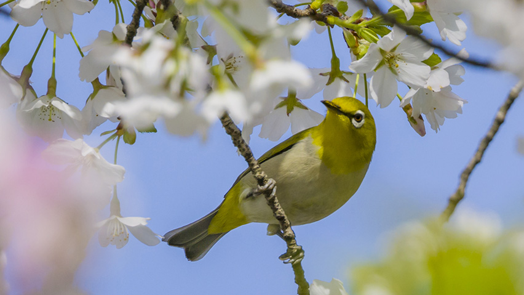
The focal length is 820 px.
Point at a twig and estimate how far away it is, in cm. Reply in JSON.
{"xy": [280, 217], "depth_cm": 34.0}
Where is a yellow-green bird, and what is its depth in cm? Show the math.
Location: (296, 178)
Edges: (184, 249), (375, 125)
Span in the image = sqrt((375 - 184)^2 + (249 - 125)^2) = 228 px
True span: about 11.2 cm
Depth = focal length * true span / span in the image = 820 * 11.2 / 228 = 40.3 cm
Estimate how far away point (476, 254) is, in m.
0.190
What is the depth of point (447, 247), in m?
0.195
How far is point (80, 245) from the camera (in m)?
0.207
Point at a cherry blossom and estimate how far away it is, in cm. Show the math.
Location: (393, 64)
Edges: (369, 81), (424, 45)
Span in the image = sqrt((424 - 369)^2 + (81 - 45)^2) = 66 px
True span: about 2.5 cm
Depth = focal length * true span / span in the image = 820 * 2.5 / 66 = 31.1 cm
